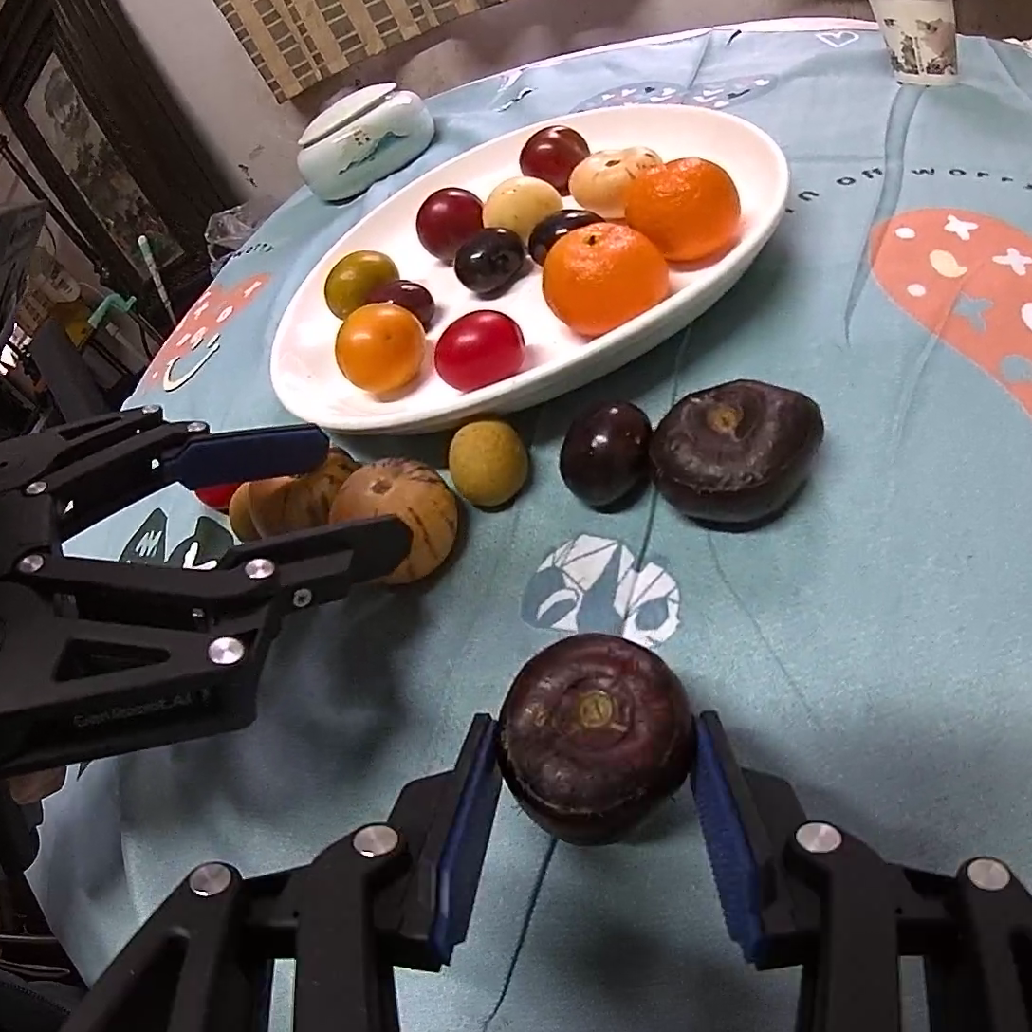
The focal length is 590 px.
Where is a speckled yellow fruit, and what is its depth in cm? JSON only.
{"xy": [488, 456], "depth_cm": 17.2}
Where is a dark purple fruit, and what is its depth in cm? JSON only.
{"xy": [598, 739], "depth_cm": 10.7}
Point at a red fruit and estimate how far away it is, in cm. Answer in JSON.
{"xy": [483, 344], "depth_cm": 18.3}
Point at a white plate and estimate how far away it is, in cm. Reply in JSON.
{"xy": [309, 383], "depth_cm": 23.2}
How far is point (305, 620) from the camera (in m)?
0.19
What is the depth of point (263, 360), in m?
0.30
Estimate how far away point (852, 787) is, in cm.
11.9
